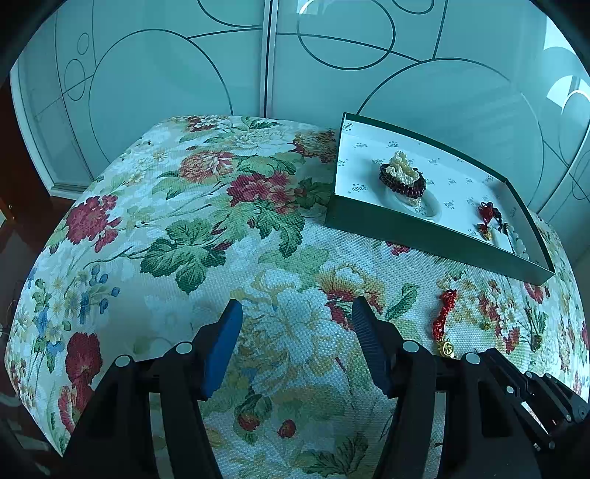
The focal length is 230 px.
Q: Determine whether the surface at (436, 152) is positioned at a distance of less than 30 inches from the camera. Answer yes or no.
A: yes
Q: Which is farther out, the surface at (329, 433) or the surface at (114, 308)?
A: the surface at (114, 308)
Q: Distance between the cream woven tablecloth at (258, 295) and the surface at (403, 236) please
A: roughly 5.0 inches
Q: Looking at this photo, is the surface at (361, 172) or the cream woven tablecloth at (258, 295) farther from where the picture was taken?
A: the surface at (361, 172)
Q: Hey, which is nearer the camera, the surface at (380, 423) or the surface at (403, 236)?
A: the surface at (380, 423)
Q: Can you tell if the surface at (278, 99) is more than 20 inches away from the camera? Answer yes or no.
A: no
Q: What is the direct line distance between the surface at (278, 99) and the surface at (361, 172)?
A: roughly 8.7 inches
